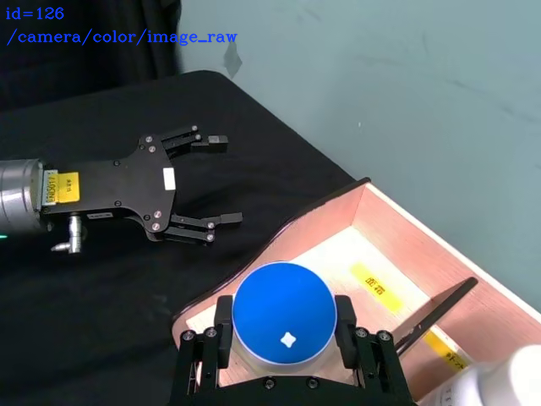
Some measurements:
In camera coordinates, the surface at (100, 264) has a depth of 36.8 cm.
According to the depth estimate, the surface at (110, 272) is 36.1 cm from the camera.
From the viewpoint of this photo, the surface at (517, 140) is 30.5 cm away.
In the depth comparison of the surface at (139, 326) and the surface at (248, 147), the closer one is the surface at (139, 326).
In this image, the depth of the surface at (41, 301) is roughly 33.3 cm.
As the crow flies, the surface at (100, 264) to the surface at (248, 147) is 27.9 cm.
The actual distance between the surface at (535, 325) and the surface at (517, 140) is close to 18.0 cm.
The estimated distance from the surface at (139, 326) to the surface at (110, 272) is 7.6 cm.
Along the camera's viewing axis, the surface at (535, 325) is 20.4 cm out.
